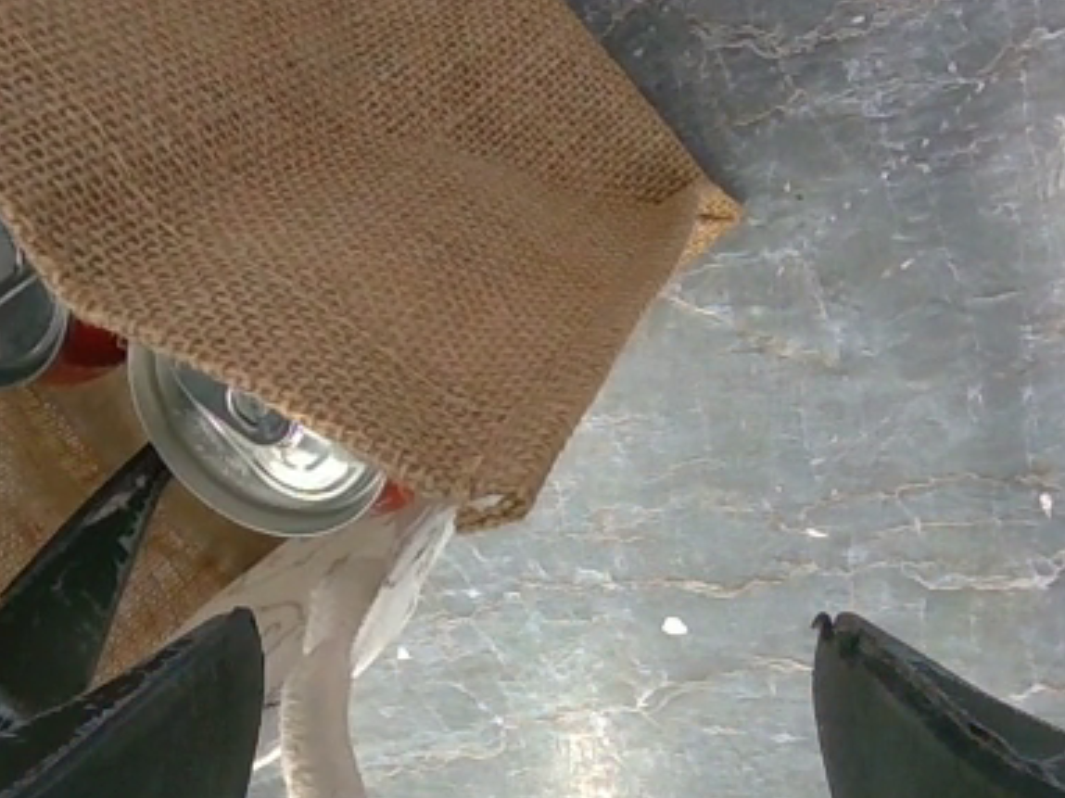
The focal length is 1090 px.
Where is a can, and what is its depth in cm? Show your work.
Pixel: (265, 471)
Endpoints: (131, 395), (351, 520)
Apparent span = √((351 − 131)² + (520 − 395)²) = 253 px
True span ≈ 4.7 cm
Depth = focal length × true span ÷ apparent span = 1090 × 4.7 ÷ 253 = 20.2 cm
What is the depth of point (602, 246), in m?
0.205
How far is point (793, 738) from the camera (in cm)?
34.1
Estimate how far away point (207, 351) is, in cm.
14.2
